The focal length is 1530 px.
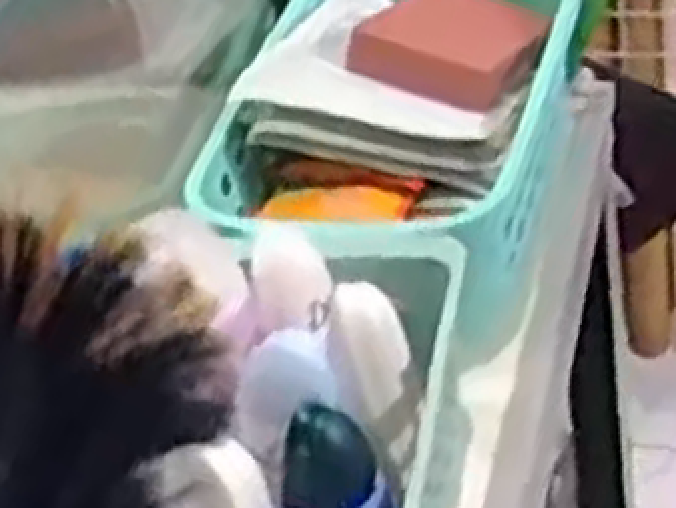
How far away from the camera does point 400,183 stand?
25.77 inches

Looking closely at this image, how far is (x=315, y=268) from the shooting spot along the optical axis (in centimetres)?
57.7

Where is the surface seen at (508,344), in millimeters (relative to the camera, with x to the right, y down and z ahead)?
(72, 38, 649)

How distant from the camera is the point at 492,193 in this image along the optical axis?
0.623m

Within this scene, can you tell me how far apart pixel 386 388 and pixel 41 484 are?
0.574 ft

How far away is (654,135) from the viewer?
3.621 feet

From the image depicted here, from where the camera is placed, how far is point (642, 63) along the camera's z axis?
1.608 metres

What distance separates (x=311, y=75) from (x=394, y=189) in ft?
0.236

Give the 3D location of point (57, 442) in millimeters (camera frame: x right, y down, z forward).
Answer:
(-67, 45, 374)

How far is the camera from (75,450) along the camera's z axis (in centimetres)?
37.4

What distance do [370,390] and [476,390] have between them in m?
0.125

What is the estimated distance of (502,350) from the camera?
2.117 feet

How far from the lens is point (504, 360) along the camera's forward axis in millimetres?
644

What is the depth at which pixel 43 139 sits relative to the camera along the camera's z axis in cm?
68.6

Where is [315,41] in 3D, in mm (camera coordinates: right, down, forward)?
(-10, -100, 713)

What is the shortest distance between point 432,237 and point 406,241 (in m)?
0.011
